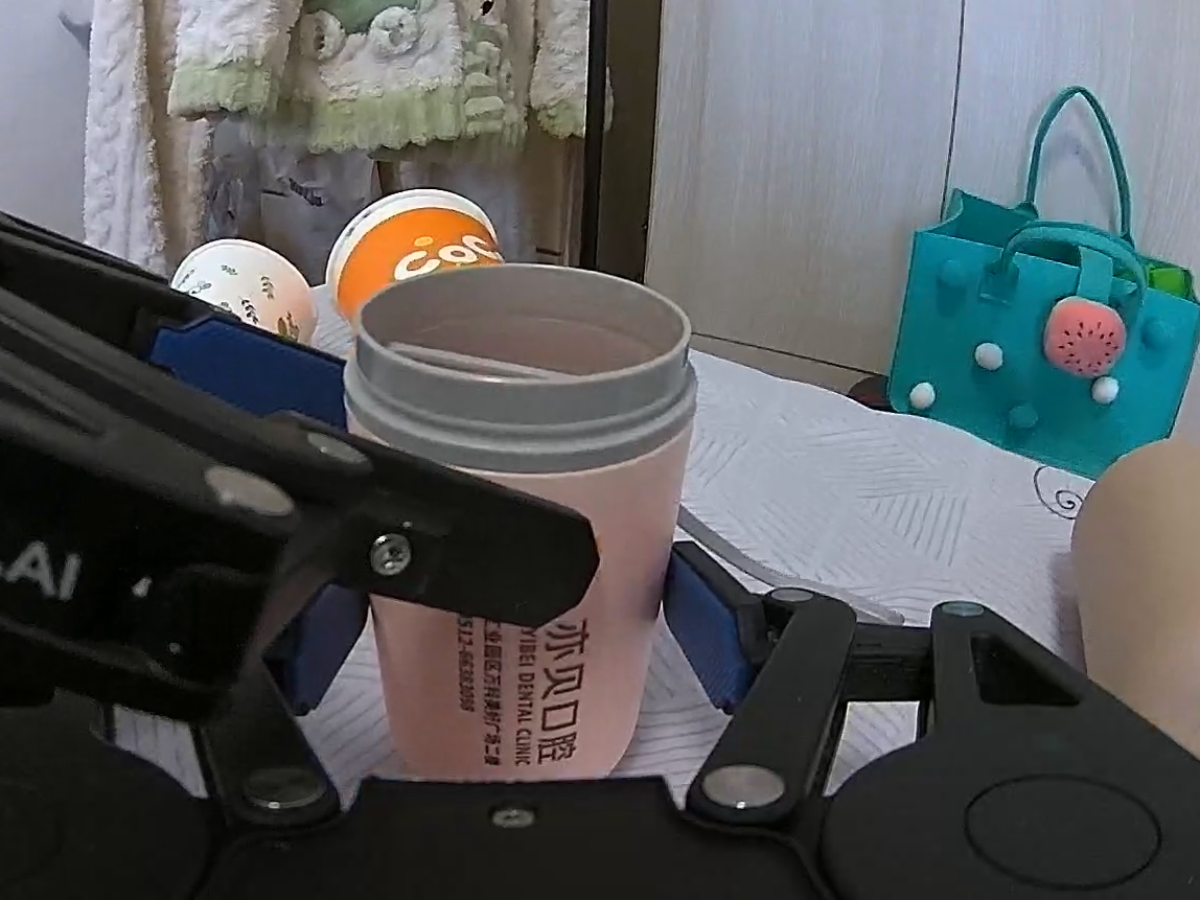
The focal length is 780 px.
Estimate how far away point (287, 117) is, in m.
0.713
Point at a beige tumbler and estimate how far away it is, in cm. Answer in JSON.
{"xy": [1147, 585], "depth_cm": 15.8}
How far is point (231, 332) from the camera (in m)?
0.142
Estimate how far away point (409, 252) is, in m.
0.332
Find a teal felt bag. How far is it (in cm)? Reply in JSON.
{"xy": [1047, 340], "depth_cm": 56.1}
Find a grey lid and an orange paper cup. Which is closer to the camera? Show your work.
Grey lid: at (472, 377), depth ≈ 10.5 cm
Orange paper cup: at (404, 236), depth ≈ 34.4 cm
Comparison: 10.5 < 34.4
Answer: grey lid
